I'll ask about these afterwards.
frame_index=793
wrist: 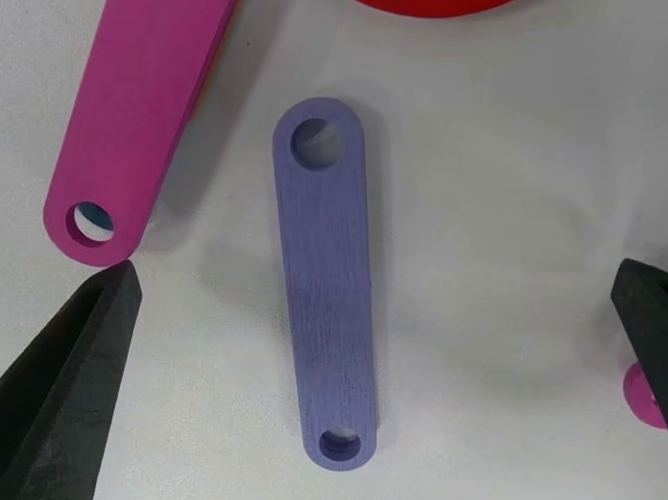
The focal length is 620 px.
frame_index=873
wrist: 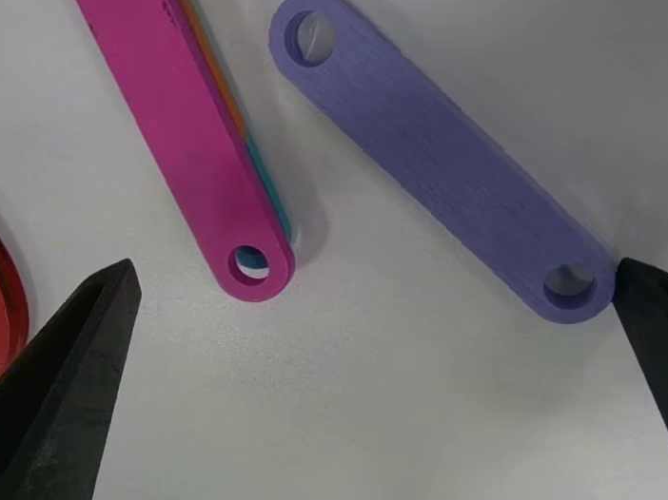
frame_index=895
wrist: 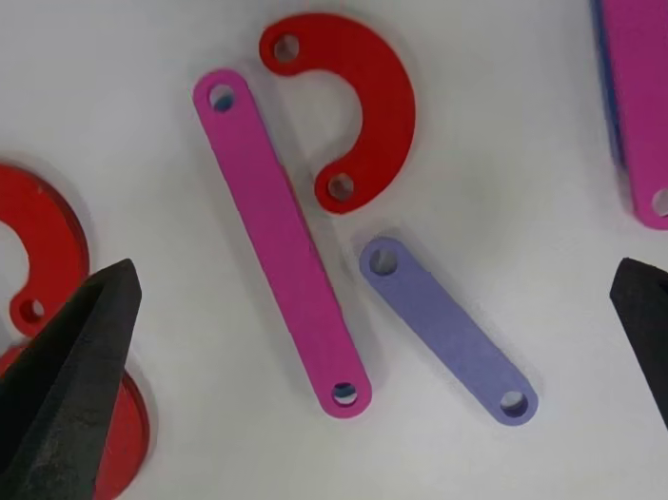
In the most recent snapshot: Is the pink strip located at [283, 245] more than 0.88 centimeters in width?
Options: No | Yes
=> Yes
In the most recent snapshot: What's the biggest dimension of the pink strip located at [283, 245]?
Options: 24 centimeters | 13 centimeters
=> 13 centimeters
